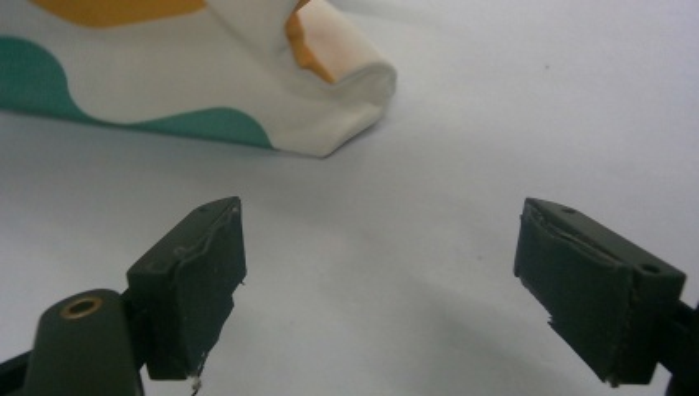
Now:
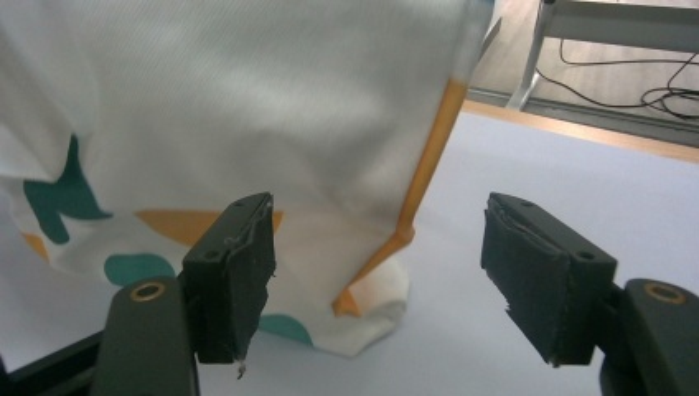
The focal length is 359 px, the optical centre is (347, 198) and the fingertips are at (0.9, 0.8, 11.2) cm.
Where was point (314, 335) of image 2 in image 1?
[271, 132]
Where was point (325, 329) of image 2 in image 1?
[285, 122]
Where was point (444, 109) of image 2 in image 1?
out of view
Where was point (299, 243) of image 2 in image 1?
out of view
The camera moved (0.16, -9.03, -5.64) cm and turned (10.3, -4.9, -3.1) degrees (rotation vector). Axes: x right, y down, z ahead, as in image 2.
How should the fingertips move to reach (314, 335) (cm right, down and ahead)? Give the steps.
Match in image 1: (271, 132)
Lens distortion: small
Corrected for the turn = (271, 132) rotated by (-10.3, 4.9, 3.1) degrees = (305, 195)
Parallax in y = 195 − 335 = -140 px
Pixels from centre = 195 − 198 = -3 px
Depth = (focal length × move down − pixels from centre × move ahead) / parallax = (359 × (-9.03) − (-3) × (-5.64)) / (-140) = (-3241.77 − 16.92) / (-140) = -3258.69 / (-140) = 23.3 cm
Right of the camera = (x − centre x) × depth / focal length = (314 − 347) × 23.3 / 359 = -2.1 cm
Down from the camera = (y − centre y) × depth / focal length = (335 − 198) × 23.3 / 359 = 8.9 cm
Offset = (right, down, depth) − fingertips = (-2.1, 8.9, 23.3) − (0.9, 0.8, 11.2) = (-3.0, 8.1, 12.1) cm
Would the fingertips close on that exact spot? no
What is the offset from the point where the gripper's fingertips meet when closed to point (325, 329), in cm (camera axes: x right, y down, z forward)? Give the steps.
Match in image 1: (285, 122)
Lens distortion: small
Corrected for the turn = (285, 122) rotated by (-10.3, 4.9, 3.1) degrees = (320, 186)
Parallax in y = 186 − 329 = -143 px
Pixels from centre = 186 − 198 = -12 px
Depth = (focal length × move down − pixels from centre × move ahead) / parallax = (359 × (-9.03) − (-12) × (-5.64)) / (-143) = (-3241.77 − 67.68) / (-143) = -3309.45 / (-143) = 23.1 cm
Right of the camera = (x − centre x) × depth / focal length = (325 − 347) × 23.1 / 359 = -1.4 cm
Down from the camera = (y − centre y) × depth / focal length = (329 − 198) × 23.1 / 359 = 8.4 cm
Offset = (right, down, depth) − fingertips = (-1.4, 8.4, 23.1) − (0.9, 0.8, 11.2) = (-2.3, 7.6, 11.9) cm
Would the fingertips close on that exact spot? no
